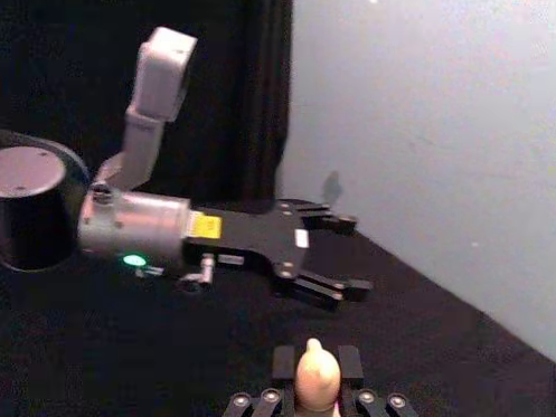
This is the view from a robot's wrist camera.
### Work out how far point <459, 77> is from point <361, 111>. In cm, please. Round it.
21cm.

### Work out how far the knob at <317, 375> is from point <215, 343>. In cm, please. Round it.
32cm.

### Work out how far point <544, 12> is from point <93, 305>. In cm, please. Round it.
57cm.

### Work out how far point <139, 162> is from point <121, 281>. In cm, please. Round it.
29cm.

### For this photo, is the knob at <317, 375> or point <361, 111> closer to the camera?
The knob at <317, 375>.

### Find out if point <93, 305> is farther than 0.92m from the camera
No.

